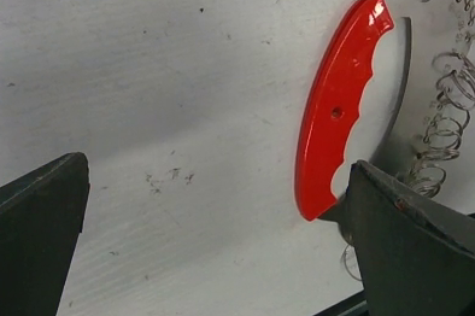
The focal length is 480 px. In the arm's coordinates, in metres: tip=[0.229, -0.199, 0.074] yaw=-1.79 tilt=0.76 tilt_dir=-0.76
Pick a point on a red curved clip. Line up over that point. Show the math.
Red curved clip: at (332, 113)
Spot straight below the gripper: (158, 119)
Offset right in the image ≈ 0.091 m
Offset up in the image ≈ -0.006 m
Image right, in the arm's axes = (cos(yaw), sin(yaw)) = (cos(-1.79), sin(-1.79)) = (-0.217, -0.976)
Image up, in the arm's axes = (-sin(yaw), cos(yaw)) = (0.976, -0.217)
Move = offset right × image right + offset up × image up = 0.091 × (-0.217, -0.976) + (-0.006) × (0.976, -0.217) = (-0.026, -0.088) m
Target = tip + move = (0.229, -0.199) + (-0.026, -0.088) = (0.203, -0.287) m
Length of the move = √((-0.026)² + (-0.088)²) = 0.092 m
Lined up to begin with (within 0.02 m)? 0.092 ≥ 0.02, so no
